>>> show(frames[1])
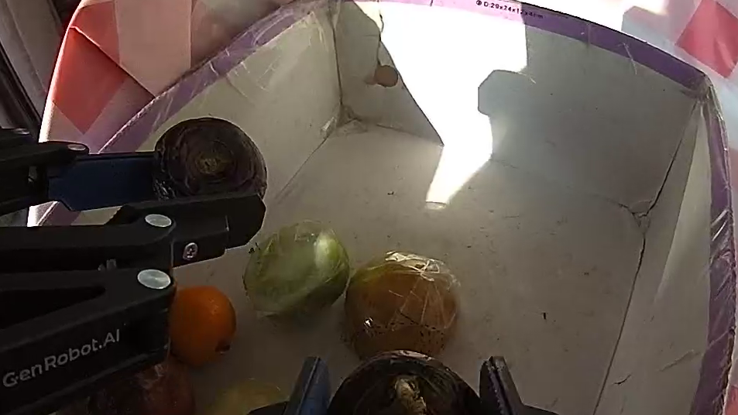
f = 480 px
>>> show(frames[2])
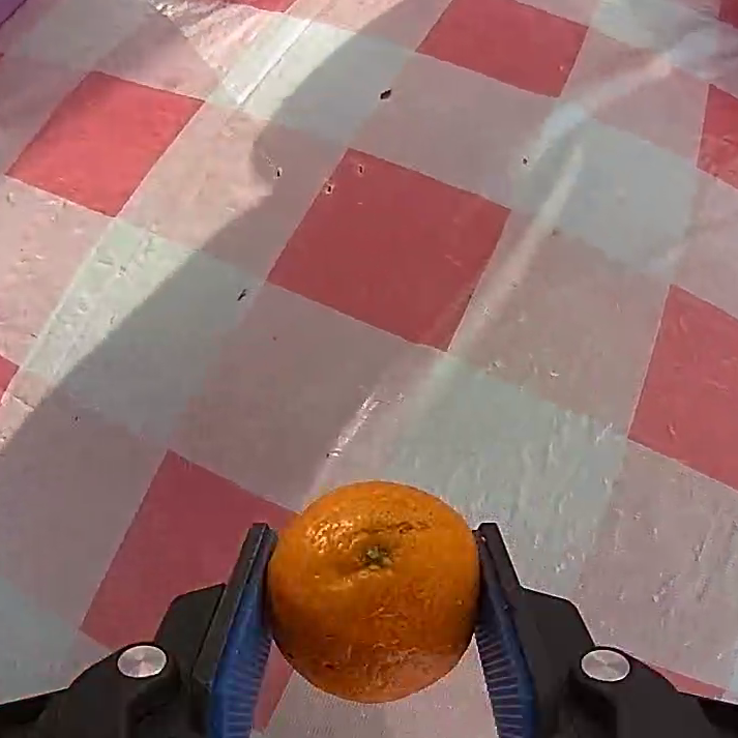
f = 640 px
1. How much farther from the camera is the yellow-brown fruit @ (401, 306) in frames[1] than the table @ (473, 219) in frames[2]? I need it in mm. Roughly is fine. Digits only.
41
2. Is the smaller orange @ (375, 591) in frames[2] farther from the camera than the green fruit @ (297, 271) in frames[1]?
no
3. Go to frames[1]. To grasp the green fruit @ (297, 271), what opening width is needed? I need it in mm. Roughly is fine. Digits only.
59
